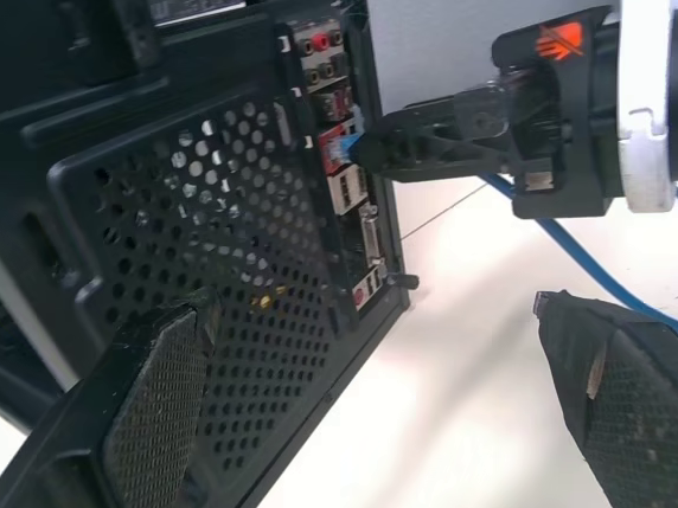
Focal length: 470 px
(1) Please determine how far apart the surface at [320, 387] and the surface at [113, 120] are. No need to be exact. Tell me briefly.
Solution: About 16 centimetres apart.
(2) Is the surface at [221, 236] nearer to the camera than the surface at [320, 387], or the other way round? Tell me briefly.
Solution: The surface at [221, 236], by the look of it.
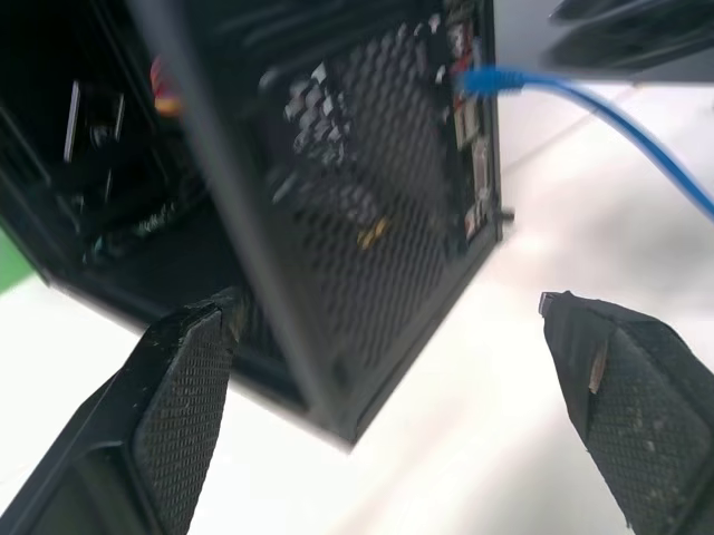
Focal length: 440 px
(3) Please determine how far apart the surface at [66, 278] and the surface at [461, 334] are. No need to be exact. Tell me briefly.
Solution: About 33 centimetres apart.
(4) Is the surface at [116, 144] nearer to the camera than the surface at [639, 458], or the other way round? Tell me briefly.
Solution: The surface at [639, 458], by the look of it.
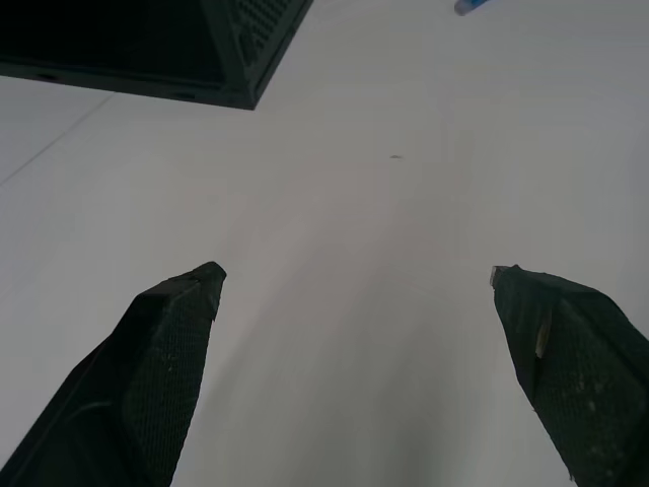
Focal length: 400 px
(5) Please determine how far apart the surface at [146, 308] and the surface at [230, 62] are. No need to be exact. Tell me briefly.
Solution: About 24 centimetres apart.
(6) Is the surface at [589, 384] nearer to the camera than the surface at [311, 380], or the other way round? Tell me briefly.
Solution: The surface at [589, 384], by the look of it.
